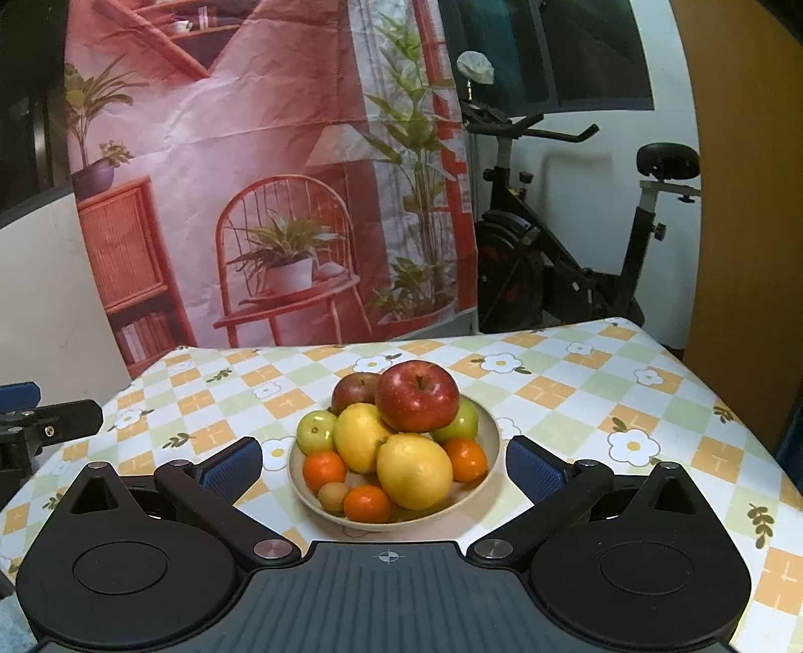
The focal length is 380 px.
Query: How wide do my fingers need to spread to hold the large red apple at (416, 393)? Use inches.
Result: roughly 2.6 inches
Query: camera to the green apple at (464, 425) distance pls
Use inches.
Result: roughly 12.6 inches
